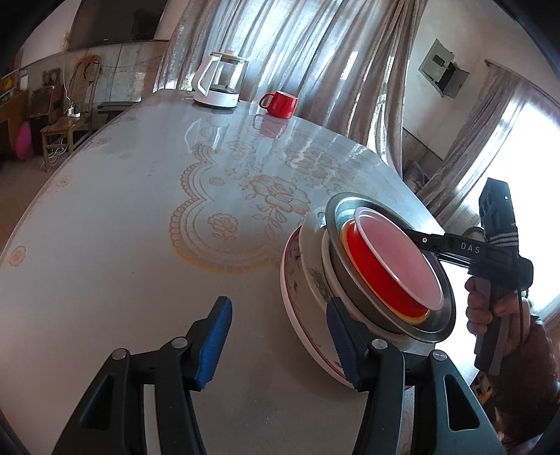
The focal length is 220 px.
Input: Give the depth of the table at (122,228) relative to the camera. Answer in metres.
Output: 0.165 m
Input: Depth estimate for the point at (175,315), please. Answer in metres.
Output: 0.139 m
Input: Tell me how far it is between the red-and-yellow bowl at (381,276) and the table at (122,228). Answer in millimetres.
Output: 224 mm
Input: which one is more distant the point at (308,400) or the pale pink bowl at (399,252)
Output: the pale pink bowl at (399,252)
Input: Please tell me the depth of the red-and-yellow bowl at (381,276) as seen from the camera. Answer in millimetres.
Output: 135 mm
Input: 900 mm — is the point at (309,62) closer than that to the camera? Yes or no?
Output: no
